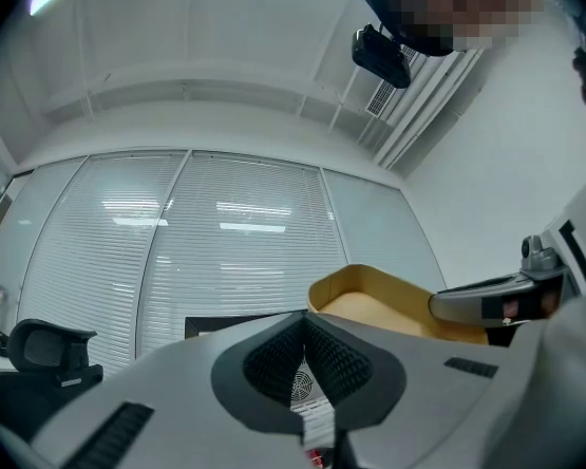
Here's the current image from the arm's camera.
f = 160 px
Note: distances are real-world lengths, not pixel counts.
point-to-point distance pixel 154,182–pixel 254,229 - 76.5 cm.
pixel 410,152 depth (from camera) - 165.1 cm.
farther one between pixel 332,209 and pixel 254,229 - Pixel 332,209.
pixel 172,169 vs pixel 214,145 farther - Pixel 214,145.
